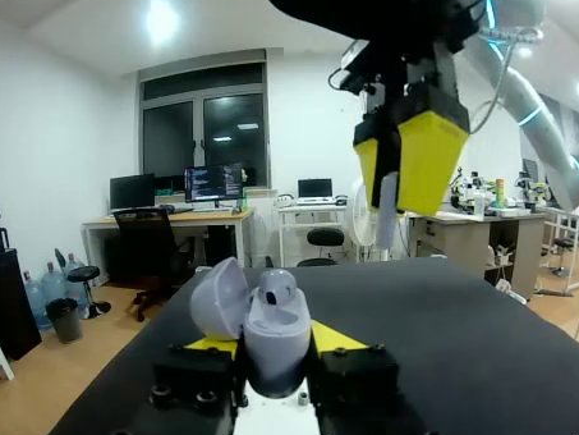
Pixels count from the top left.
<question>Compare the point at (65, 126) with the seated bud located at (277, 285): which one is closer to the camera?</question>
<answer>seated bud located at (277, 285)</answer>
<question>How far off is the point at (141, 297) from whoever took this picture? Give it in cm.</question>
<answer>201</answer>
<question>Please estimate how far the point at (258, 118) lies from the seated bud located at (277, 285). Give it in cm.</question>
<answer>302</answer>
<question>How much distance separates the camera from the point at (100, 95)? Give it in cm.</question>
<answer>224</answer>
